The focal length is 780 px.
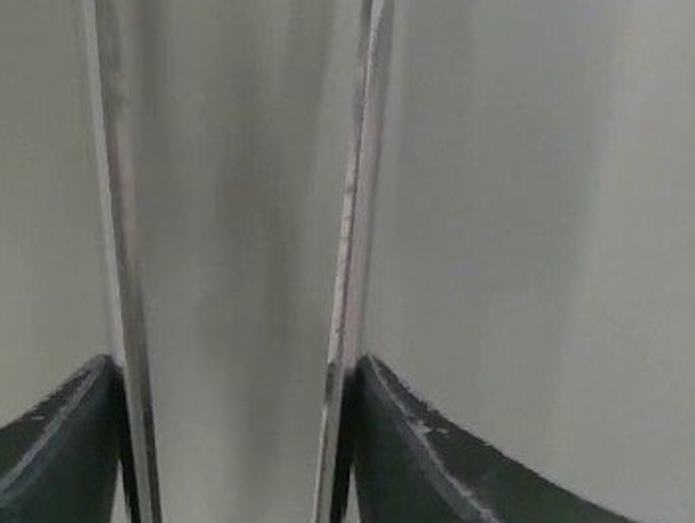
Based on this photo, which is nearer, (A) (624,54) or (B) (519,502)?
(B) (519,502)

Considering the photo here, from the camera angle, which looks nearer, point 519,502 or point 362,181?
point 519,502

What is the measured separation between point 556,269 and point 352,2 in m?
0.071

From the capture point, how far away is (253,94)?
165mm

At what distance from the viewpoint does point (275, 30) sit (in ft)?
0.540

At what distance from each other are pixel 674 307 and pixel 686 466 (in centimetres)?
3.6

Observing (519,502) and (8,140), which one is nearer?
(519,502)

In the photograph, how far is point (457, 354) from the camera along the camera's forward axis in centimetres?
17.4

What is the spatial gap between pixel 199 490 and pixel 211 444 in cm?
1.1

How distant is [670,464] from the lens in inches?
7.08

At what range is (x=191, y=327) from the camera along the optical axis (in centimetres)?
17.0

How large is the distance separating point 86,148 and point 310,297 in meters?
0.059

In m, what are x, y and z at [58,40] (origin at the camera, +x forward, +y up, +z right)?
(0.162, 0.048, -0.062)

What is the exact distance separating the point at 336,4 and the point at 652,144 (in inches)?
2.86

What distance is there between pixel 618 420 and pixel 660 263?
3.5 cm

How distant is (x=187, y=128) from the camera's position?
16.5cm

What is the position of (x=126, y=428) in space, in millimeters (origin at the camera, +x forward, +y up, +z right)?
(141, -31, -41)

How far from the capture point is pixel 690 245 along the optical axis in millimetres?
174

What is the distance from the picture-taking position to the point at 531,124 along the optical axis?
0.170 m

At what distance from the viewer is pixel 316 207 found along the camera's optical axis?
6.64 inches

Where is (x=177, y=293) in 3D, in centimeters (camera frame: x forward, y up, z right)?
(16.9, -0.7, -3.8)
